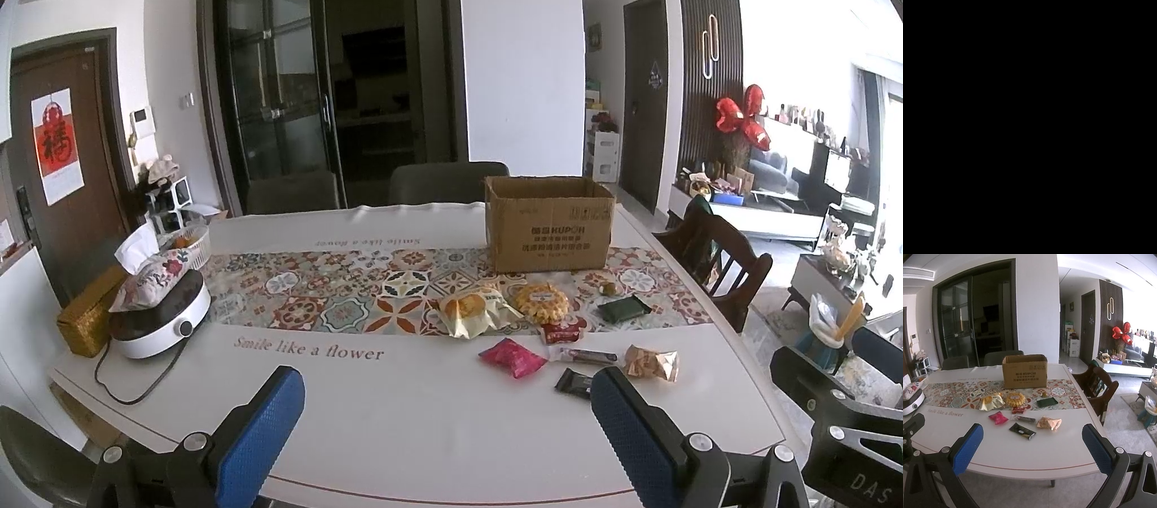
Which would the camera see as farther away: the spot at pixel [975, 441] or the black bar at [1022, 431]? the black bar at [1022, 431]
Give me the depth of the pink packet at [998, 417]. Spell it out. forty-three centimetres
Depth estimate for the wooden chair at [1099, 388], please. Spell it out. seventy-two centimetres
